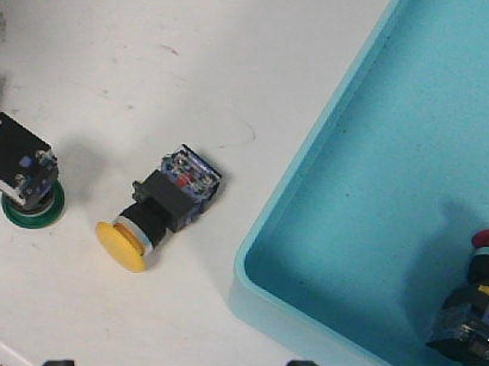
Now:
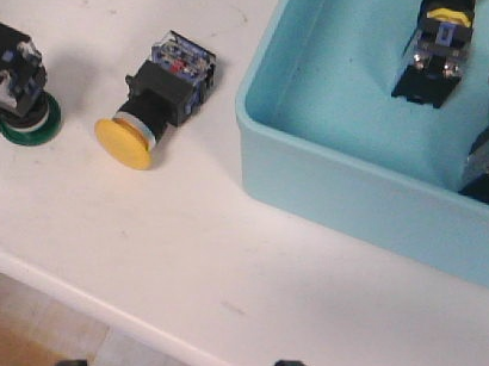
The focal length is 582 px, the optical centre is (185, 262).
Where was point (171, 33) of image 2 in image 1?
[182, 147]
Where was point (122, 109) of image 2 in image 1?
[124, 213]
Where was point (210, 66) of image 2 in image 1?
[215, 184]
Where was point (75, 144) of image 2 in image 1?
[74, 233]
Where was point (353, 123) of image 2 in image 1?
[340, 258]
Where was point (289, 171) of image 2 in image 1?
[274, 318]
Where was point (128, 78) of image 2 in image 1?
[135, 183]
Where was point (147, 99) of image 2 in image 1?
[149, 208]
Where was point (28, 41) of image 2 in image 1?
[47, 149]
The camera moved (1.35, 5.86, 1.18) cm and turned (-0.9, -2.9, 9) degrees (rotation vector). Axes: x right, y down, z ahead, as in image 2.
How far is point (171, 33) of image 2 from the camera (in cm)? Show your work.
Same point in image 1: (182, 147)
Lens distortion: small
With the camera's turn undone = (182, 147) rotated by (0.9, 2.9, -9) degrees = (193, 137)
Parallax in y = 137 - 33 = 104 px
Pixels from centre = 137 - 262 = -125 px
Depth = (focal length · move down - pixels from centre · move ahead) / parallax = (582 · 5.86 - (-125) · 1.18) / 104 = (3410.52 - (-147.5)) / 104 = 3558.02 / 104 = 34.2 cm
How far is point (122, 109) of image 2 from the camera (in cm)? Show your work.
Same point in image 1: (124, 213)
Lens distortion: small
With the camera's turn undone = (124, 213) rotated by (0.9, 2.9, -9) degrees = (146, 212)
Parallax in y = 212 - 109 = 103 px
Pixels from centre = 212 - 262 = -50 px
Depth = (focal length · move down - pixels from centre · move ahead) / parallax = (582 · 5.86 - (-50) · 1.18) / 103 = (3410.52 - (-59)) / 103 = 3469.52 / 103 = 33.7 cm
